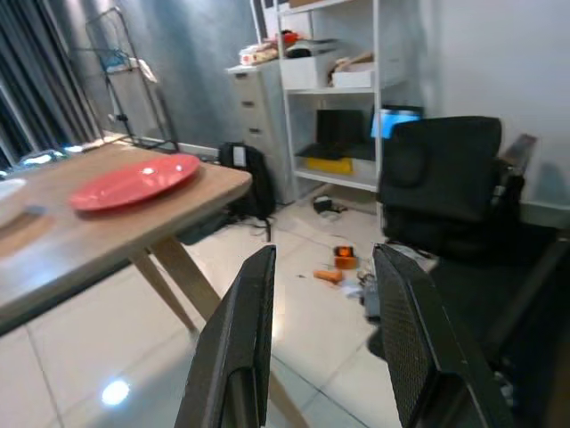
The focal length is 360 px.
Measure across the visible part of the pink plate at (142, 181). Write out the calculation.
Physical size ≈ 20.5 cm
Endpoints: (71, 202), (200, 164)
Size in the image = √((200 - 71)² + (202 - 164)²) = 134 px
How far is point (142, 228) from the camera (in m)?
0.454
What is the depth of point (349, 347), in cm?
104.9
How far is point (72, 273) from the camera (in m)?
0.392
